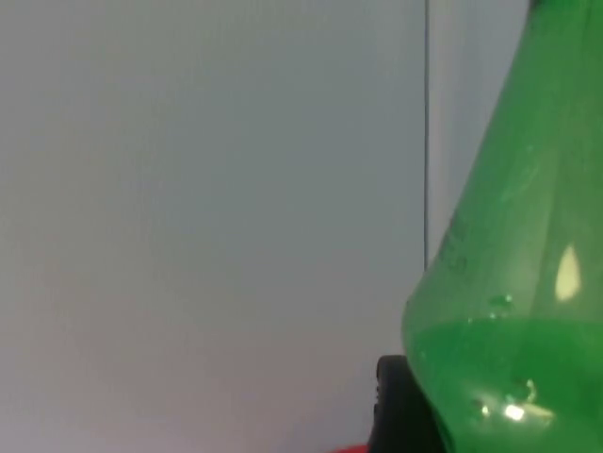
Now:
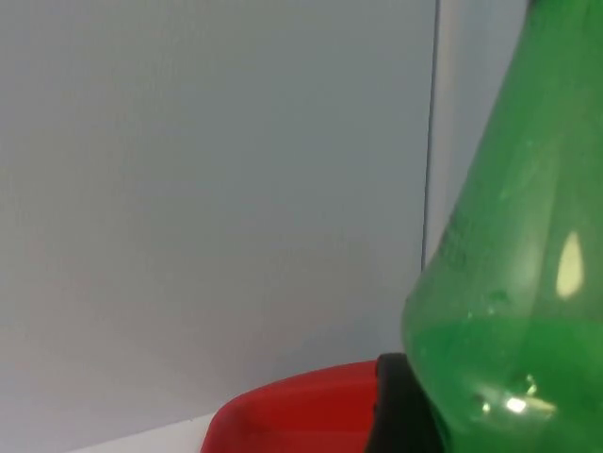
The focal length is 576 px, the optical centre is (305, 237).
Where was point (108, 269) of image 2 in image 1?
[124, 380]
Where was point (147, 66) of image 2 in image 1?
[156, 195]
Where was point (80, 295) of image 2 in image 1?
[98, 407]
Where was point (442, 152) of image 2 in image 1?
[439, 240]
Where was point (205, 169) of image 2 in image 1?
[213, 280]
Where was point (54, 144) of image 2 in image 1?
[71, 274]
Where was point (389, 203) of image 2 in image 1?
[390, 291]
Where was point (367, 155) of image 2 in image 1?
[367, 250]
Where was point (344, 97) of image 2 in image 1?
[342, 201]
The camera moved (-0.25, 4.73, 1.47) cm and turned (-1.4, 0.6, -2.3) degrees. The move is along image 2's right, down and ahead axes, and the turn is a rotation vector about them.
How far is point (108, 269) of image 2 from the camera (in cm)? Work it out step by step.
Match in image 1: (124, 380)
Lens distortion: small
With the camera's turn undone = (124, 380) rotated by (1.4, -0.6, 2.3) degrees = (113, 358)
Shift in y = 358 - 269 = 89 px
Pixels from centre = 358 - 237 = 121 px
Depth = (focal length * move down - pixels from centre * move ahead) / shift = (576 * 4.73 - 121 * 1.47) / 89 = (2724.48 - 177.87) / 89 = 2546.61 / 89 = 28.6 cm
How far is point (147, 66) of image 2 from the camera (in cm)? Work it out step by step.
Match in image 1: (156, 195)
Lens distortion: small
With the camera's turn undone = (156, 195) rotated by (1.4, -0.6, 2.3) degrees = (151, 175)
Shift in y = 175 - 66 = 109 px
Pixels from centre = 175 - 237 = -62 px
Depth = (focal length * move down - pixels from centre * move ahead) / shift = (576 * 4.73 - (-62) * 1.47) / 109 = (2724.48 - (-91.14)) / 109 = 2815.62 / 109 = 25.8 cm
